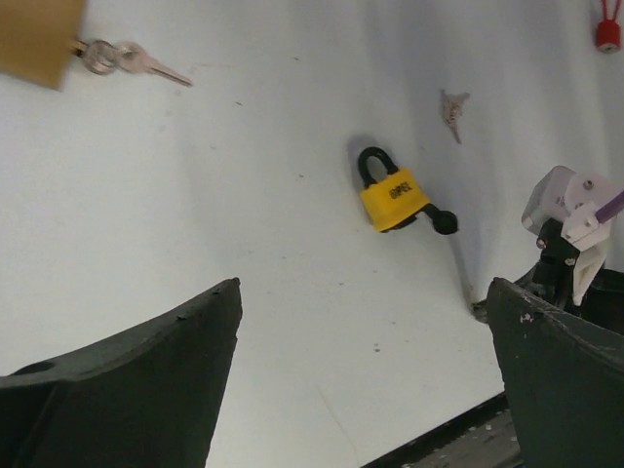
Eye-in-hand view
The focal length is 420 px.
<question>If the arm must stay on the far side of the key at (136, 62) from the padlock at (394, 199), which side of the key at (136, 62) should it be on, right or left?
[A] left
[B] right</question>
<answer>A</answer>
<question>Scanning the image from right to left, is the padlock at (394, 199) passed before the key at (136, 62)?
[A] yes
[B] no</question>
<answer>A</answer>
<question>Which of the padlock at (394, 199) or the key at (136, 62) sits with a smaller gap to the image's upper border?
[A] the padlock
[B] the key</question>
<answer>B</answer>
